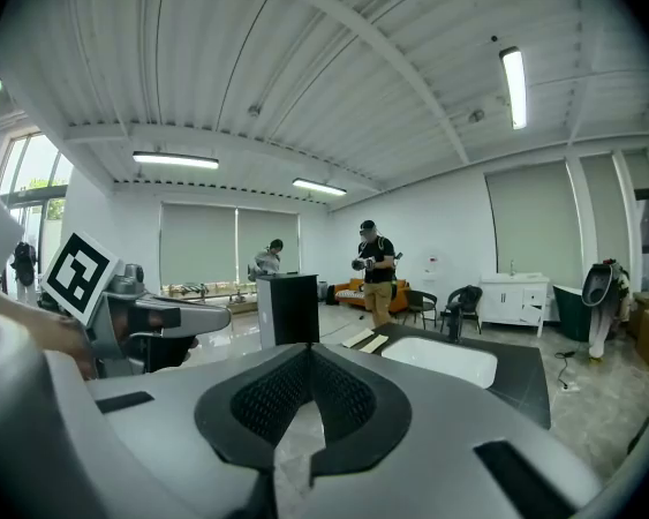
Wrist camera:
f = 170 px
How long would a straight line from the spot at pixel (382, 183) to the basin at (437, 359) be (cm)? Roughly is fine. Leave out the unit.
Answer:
378
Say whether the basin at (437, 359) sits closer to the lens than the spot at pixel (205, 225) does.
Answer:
Yep.
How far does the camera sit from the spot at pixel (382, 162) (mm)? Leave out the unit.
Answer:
2834
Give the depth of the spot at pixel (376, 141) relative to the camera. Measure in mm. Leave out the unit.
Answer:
2251
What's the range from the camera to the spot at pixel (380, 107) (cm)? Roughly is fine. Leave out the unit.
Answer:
159
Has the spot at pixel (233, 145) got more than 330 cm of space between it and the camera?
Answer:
Nope.
